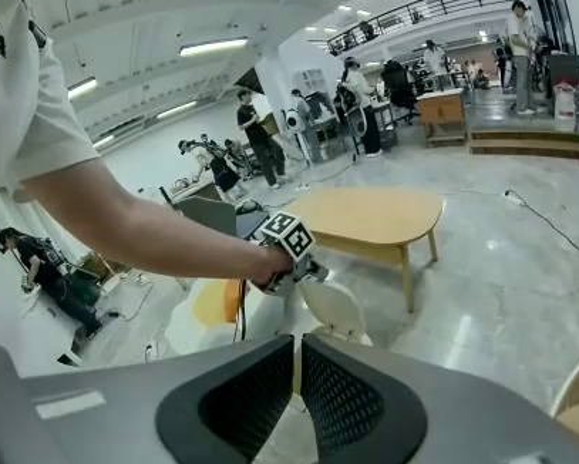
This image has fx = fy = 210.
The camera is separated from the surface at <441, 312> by 0.9 m.
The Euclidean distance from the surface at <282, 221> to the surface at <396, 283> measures 1.0 m.
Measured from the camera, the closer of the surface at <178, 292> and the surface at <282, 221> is the surface at <282, 221>.
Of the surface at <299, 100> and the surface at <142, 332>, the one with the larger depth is the surface at <299, 100>.
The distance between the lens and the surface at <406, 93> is 3.1 m.
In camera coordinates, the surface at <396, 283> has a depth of 1.1 m.
